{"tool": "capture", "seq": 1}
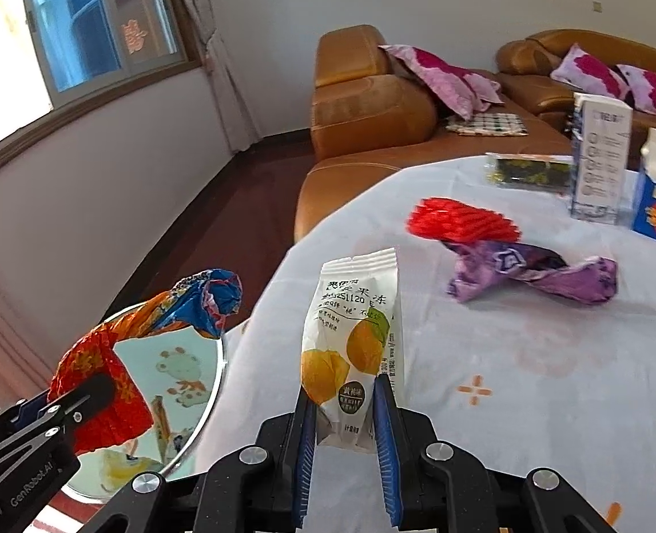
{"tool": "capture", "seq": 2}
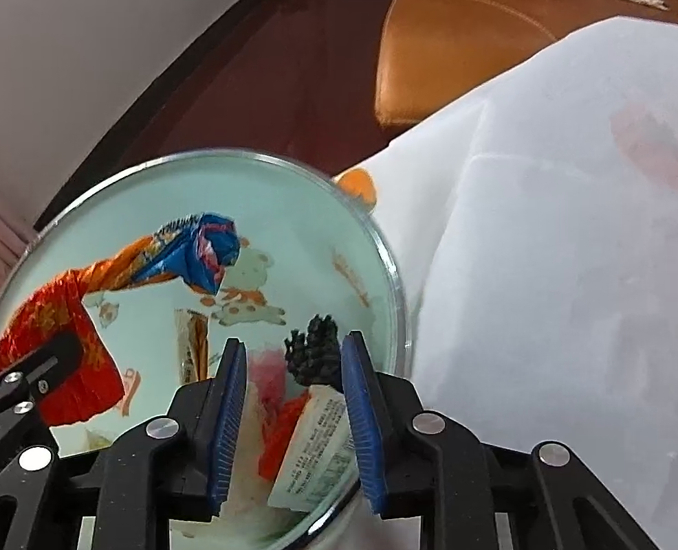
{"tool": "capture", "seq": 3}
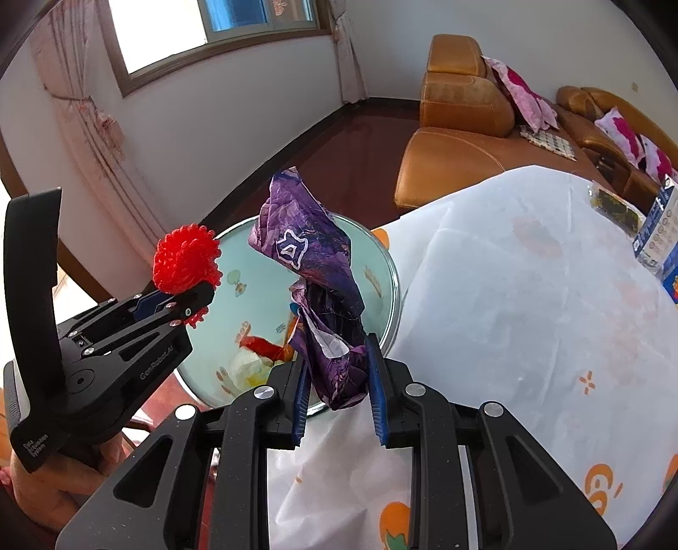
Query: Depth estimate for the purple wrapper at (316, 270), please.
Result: 11.9 cm
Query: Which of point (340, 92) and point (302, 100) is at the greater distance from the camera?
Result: Point (340, 92)
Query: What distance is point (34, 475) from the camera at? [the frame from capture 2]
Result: 5.5 cm
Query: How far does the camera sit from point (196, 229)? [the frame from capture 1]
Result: 196.0 cm
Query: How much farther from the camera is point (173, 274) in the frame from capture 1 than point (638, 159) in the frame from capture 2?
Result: 146.3 cm
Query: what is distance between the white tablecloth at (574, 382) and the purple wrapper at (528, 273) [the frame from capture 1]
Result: 8.9 cm
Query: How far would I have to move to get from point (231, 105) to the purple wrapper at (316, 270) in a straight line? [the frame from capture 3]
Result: 141.1 cm
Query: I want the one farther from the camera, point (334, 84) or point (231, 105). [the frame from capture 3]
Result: Point (334, 84)
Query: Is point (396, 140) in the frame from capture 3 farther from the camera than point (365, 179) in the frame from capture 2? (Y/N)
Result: Y
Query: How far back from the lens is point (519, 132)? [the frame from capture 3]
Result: 88.2 cm
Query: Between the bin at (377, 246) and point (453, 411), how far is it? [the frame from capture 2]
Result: 7.4 cm
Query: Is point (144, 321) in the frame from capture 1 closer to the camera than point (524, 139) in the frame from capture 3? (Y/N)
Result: Y
